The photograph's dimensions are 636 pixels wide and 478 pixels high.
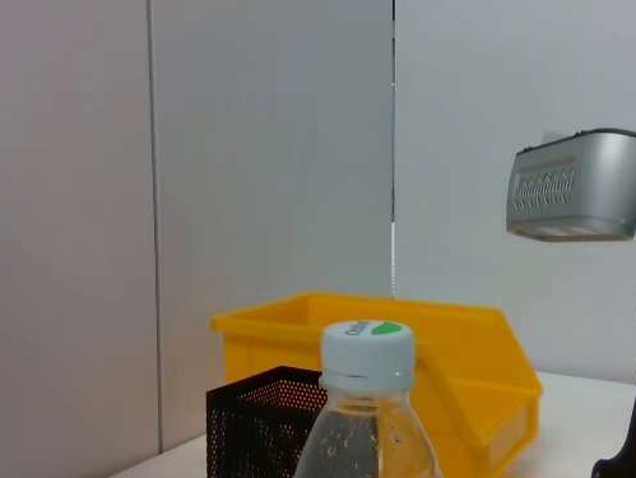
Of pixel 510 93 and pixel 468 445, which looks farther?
pixel 510 93

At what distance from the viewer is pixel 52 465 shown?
55.8cm

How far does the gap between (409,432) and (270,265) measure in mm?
503

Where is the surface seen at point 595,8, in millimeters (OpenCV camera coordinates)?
(292, -243, 816)

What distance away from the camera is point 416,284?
94.7cm

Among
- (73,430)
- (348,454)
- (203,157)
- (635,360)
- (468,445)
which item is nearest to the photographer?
(348,454)

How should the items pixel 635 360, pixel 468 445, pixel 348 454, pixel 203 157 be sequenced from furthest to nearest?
pixel 635 360
pixel 203 157
pixel 468 445
pixel 348 454

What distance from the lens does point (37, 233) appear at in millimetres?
537

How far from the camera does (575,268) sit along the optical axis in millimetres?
857

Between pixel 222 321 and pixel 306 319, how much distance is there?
4.62 inches

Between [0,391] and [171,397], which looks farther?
[171,397]

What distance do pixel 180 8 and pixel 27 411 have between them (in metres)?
0.33

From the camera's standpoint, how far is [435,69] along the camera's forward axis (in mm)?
903

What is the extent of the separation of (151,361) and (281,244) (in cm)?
19.0

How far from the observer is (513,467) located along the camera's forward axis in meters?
0.60

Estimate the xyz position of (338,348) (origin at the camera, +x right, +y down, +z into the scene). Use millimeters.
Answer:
(7, 35, 247)

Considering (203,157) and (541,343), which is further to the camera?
(541,343)

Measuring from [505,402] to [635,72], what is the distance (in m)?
0.41

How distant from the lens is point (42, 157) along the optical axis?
0.54m

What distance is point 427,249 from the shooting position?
93.4 centimetres

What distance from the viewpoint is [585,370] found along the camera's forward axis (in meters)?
0.86

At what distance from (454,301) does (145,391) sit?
427 mm

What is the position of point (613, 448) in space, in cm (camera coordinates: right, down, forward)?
(24.3, 17.2, 63.9)
